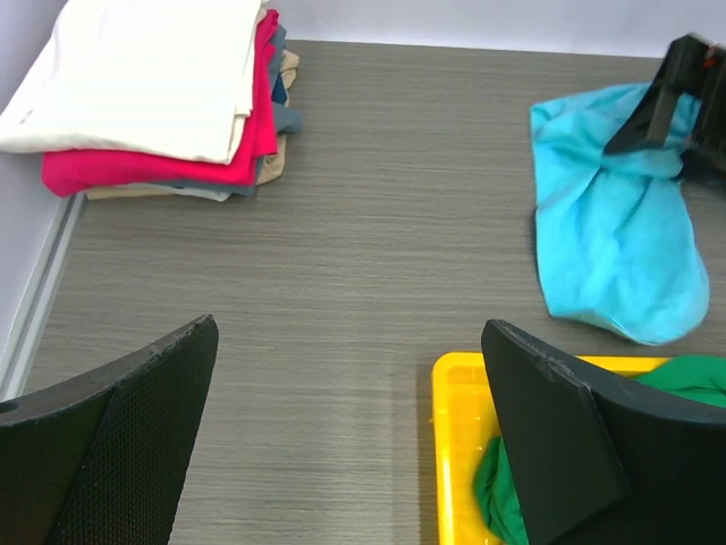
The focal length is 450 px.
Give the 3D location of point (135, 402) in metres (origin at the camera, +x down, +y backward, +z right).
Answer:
(0.027, -0.092, -0.048)

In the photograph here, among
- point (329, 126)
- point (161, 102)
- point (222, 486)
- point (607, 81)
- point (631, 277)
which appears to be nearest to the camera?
point (222, 486)

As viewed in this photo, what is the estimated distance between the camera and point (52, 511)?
0.07 m

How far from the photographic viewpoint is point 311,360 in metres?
0.42

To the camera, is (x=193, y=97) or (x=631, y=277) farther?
(x=631, y=277)

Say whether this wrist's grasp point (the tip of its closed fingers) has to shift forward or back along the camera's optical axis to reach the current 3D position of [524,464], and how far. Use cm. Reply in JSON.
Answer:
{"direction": "back", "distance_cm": 3.5}

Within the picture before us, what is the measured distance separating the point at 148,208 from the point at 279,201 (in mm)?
146

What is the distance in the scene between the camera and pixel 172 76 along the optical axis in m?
0.41

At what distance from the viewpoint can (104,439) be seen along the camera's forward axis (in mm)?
81

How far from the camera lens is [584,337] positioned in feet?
1.44

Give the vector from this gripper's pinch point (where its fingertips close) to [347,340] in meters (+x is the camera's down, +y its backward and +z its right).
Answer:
(0.045, -0.284, -0.013)

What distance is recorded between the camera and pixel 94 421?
0.255 ft

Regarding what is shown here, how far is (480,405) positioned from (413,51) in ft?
1.54

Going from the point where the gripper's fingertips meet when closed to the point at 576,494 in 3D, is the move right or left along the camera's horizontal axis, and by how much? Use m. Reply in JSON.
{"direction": "right", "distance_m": 0.046}

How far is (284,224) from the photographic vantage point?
0.49 m

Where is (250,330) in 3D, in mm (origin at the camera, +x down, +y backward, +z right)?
(55, -435, -111)

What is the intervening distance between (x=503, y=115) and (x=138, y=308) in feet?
1.57

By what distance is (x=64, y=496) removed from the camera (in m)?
0.07

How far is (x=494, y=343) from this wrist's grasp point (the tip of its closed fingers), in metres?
0.04

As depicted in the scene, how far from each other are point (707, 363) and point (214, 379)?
42.9 centimetres

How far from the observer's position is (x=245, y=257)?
1.537 ft

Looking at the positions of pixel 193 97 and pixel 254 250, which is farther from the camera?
pixel 254 250

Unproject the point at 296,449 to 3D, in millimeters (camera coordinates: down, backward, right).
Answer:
(153, -392, -60)

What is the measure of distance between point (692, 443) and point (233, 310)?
423 mm

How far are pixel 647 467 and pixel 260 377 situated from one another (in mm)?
383

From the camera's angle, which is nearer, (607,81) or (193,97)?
(193,97)

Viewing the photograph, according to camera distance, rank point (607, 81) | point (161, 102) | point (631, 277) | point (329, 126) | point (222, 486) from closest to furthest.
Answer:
point (222, 486) < point (161, 102) < point (631, 277) < point (329, 126) < point (607, 81)
